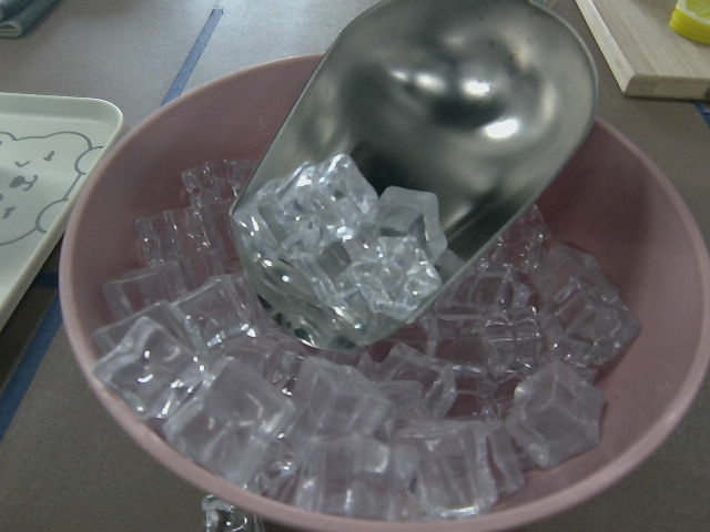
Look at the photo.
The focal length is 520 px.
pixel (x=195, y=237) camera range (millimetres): 195
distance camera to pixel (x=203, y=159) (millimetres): 220
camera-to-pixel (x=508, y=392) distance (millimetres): 176
